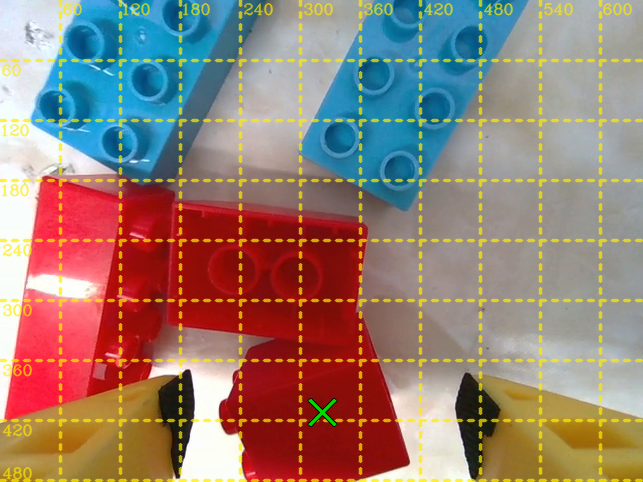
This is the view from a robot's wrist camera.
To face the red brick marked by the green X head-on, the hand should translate 1 mm to the left and 4 mm down.
